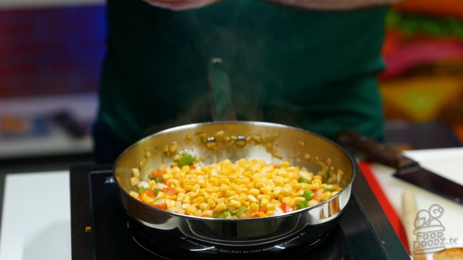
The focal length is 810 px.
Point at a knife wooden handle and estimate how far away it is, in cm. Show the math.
Position in the image: (372, 149)
Endpoints: (335, 135), (416, 165)
Size in the image = √((416 − 335)² + (165 − 135)²) = 86 px
Actual size ≈ 10.8 cm
Distance = focal length × actual size / size in the image = 810 × 10.8 / 86 = 101.7 cm
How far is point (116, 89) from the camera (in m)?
1.172
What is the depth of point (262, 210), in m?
0.782
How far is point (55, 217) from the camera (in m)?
0.908
